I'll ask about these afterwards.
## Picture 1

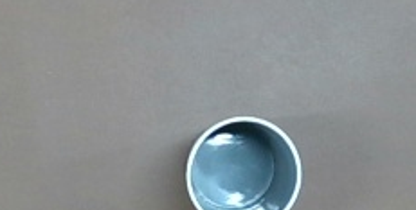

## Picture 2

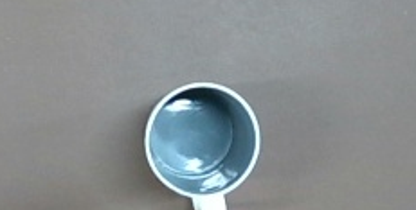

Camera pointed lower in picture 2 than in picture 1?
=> yes
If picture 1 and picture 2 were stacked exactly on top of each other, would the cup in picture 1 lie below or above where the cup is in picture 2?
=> below
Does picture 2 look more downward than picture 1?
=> yes
